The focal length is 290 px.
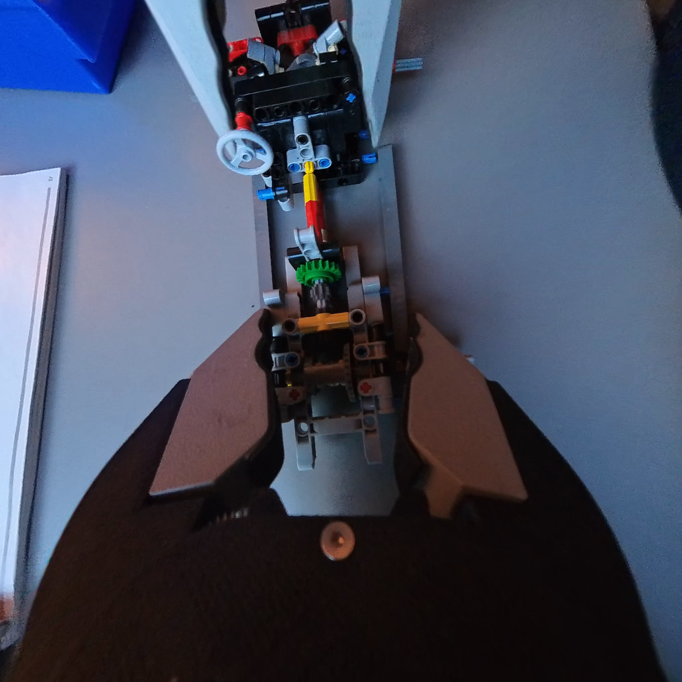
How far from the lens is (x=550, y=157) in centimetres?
16.1

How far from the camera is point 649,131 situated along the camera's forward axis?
15.7cm

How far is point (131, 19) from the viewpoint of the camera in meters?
0.203

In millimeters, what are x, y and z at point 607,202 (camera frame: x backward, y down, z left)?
(-155, -75, -144)

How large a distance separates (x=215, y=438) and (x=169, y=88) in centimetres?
24.4

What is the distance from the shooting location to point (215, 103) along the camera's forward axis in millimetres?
132

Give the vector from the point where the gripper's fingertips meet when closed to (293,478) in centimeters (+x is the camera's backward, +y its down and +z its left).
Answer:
(0.3, 8.7, 2.4)

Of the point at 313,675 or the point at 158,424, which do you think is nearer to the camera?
the point at 313,675

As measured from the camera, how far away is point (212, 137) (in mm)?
184

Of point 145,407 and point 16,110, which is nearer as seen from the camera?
point 145,407

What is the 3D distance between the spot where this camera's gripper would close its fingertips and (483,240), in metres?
0.089

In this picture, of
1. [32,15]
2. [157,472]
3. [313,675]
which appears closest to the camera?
[313,675]

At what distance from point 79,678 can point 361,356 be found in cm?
11.0

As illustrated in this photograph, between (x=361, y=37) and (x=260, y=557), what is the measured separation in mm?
172

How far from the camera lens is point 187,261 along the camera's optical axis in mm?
173

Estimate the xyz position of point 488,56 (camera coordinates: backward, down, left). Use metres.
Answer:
(-0.173, -0.172, -0.089)

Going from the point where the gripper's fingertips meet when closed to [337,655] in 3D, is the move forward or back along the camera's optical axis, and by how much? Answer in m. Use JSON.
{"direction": "back", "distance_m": 0.114}

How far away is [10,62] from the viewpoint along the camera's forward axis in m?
0.179

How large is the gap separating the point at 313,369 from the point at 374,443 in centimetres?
4.5

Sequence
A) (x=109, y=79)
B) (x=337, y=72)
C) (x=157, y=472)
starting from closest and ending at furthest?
1. (x=157, y=472)
2. (x=337, y=72)
3. (x=109, y=79)

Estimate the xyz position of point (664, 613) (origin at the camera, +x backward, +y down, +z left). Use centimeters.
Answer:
(-12.6, 12.0, -14.3)

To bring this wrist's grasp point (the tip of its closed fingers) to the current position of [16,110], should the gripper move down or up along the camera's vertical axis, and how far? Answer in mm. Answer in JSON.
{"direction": "up", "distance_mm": 147}

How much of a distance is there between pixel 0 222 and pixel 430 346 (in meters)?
0.277

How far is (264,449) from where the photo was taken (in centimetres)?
7.0

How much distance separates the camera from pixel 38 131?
19.7 cm

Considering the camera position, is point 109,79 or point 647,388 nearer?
point 647,388

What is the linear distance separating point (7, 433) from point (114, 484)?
6.86 inches
